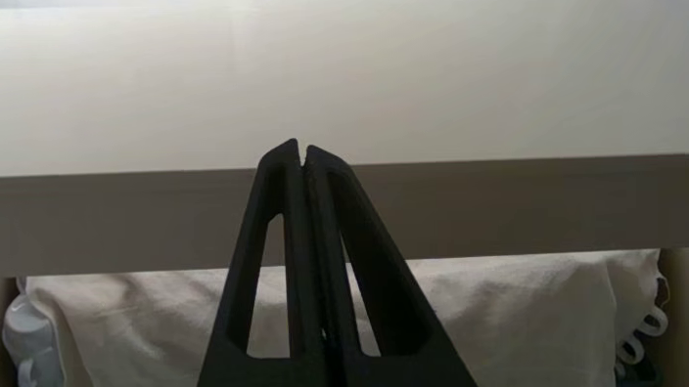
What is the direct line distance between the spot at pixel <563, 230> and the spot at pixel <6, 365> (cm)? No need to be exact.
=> They're about 61 centimetres apart.
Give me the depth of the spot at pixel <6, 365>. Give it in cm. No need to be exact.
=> 69 centimetres, roughly.
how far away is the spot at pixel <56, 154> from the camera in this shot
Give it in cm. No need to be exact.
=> Depth: 37 centimetres.
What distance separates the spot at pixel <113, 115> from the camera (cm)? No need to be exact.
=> Maybe 40 centimetres.
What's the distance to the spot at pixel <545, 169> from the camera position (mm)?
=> Somewhere near 420 millimetres.
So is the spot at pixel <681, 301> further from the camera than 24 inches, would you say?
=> yep
